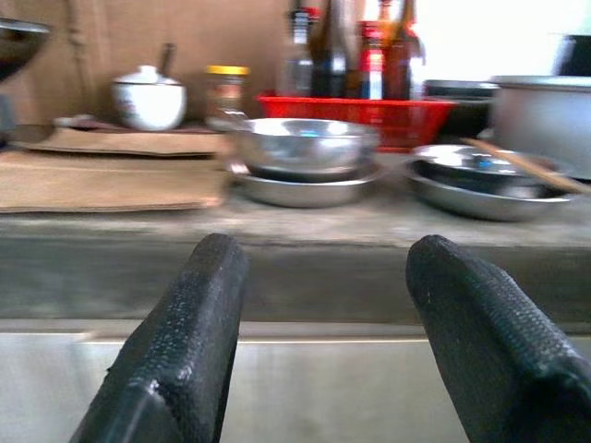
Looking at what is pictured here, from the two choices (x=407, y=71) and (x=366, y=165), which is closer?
(x=366, y=165)

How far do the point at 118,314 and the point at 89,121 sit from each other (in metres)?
0.535

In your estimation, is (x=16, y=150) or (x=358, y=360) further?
(x=16, y=150)

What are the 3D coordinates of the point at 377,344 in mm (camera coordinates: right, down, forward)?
(68, 108, 312)

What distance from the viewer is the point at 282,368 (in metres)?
0.318

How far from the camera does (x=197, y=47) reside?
28.27 inches

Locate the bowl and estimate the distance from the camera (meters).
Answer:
(304, 146), 0.320 meters

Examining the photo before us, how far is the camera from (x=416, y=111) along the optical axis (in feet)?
1.860

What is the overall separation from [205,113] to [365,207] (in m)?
0.523

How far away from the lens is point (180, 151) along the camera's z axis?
1.570 ft

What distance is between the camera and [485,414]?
0.065 metres

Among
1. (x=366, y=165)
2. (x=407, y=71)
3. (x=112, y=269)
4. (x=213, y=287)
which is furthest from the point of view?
(x=407, y=71)

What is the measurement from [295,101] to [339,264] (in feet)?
1.098

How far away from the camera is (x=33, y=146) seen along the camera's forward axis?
18.38 inches

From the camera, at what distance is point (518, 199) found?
0.304 metres

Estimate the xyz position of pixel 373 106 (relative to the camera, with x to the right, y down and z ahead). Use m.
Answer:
(0.115, -0.162, 0.559)

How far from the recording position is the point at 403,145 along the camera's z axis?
603 mm
